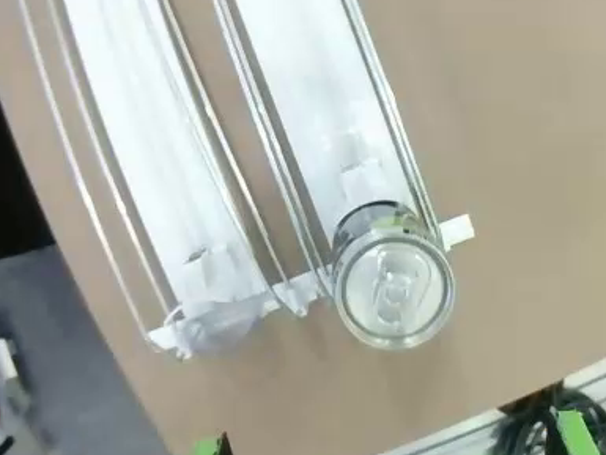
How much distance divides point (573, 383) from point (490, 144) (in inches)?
12.96

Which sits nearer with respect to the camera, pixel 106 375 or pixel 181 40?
pixel 181 40

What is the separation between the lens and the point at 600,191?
1.245ft

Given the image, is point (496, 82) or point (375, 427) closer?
point (496, 82)

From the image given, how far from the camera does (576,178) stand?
0.38 m

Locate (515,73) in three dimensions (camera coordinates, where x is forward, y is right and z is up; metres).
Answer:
(0.369, 0.145, 0.111)

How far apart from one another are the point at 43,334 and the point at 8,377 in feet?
0.51

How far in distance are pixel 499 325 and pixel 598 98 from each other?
0.609 feet

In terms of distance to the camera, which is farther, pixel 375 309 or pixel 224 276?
pixel 224 276

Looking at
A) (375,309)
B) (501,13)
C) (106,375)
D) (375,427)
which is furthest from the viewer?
(106,375)

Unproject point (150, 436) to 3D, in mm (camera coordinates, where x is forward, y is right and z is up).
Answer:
(1461, -434, -564)

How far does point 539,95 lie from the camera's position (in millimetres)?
370

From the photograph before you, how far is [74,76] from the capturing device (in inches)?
14.99

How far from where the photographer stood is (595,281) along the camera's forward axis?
1.285ft

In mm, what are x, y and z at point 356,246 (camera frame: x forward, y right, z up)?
(250, 23, -8)

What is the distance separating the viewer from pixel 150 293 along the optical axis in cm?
40.9

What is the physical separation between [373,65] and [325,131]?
56mm

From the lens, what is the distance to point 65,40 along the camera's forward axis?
14.90 inches

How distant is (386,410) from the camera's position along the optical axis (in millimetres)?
419

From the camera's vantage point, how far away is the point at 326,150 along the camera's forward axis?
0.38 metres

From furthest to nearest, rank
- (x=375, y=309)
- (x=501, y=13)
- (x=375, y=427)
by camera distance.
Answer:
(x=375, y=427) > (x=501, y=13) > (x=375, y=309)

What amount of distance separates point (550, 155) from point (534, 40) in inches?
3.29

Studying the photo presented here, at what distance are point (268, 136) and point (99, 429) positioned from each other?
136.7cm
